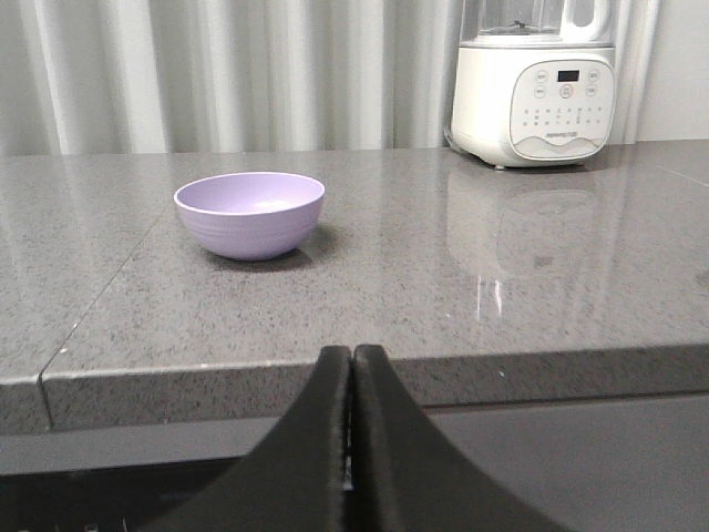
Taking depth into account, the point at (620, 372) and the point at (22, 327) are four hundred thirteen millimetres apart.
The depth of the point at (352, 89) is nine hundred thirty-three millimetres.
From the point at (178, 304) to the point at (27, 378) it is one hundred twelve millimetres.
The estimated distance from the point at (326, 304) to the point at (299, 384) is eighty millimetres.
